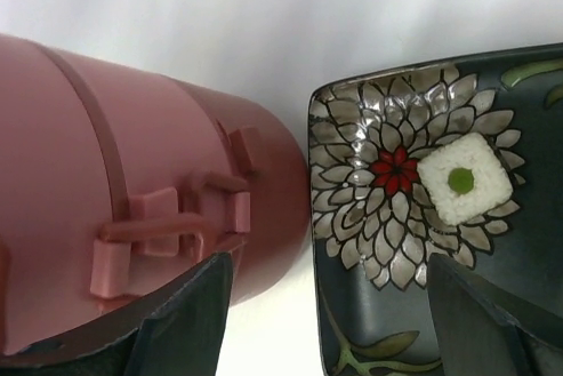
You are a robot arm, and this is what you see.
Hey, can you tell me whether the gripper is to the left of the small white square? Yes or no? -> yes
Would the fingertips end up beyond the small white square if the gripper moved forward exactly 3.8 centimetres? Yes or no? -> no
